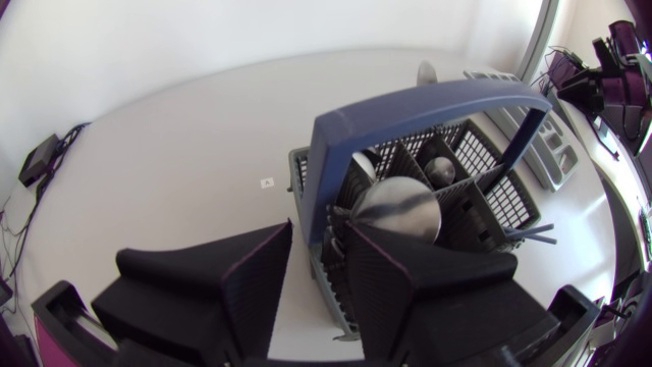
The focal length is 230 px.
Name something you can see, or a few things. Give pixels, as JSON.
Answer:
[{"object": "spoon", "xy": [397, 208]}]

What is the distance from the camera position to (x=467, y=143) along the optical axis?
0.779 feet

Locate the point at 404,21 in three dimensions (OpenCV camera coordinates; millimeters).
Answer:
(272, -444, 573)

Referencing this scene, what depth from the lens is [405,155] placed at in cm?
20.7

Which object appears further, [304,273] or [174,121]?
[174,121]

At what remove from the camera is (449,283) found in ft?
0.127

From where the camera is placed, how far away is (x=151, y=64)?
43.6cm

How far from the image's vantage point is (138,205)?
28.3 cm

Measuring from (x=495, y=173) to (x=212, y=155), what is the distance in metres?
0.389

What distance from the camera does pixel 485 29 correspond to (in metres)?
0.639

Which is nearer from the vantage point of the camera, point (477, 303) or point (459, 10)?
point (477, 303)

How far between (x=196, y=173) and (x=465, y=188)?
353 millimetres

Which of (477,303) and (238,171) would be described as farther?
(238,171)

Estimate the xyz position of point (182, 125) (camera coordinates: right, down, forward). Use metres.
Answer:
(-0.262, -0.080, 0.396)

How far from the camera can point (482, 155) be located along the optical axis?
0.727 ft

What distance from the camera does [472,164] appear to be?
0.235 m

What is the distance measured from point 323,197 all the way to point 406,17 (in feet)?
2.350

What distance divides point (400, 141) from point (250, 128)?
26.4cm
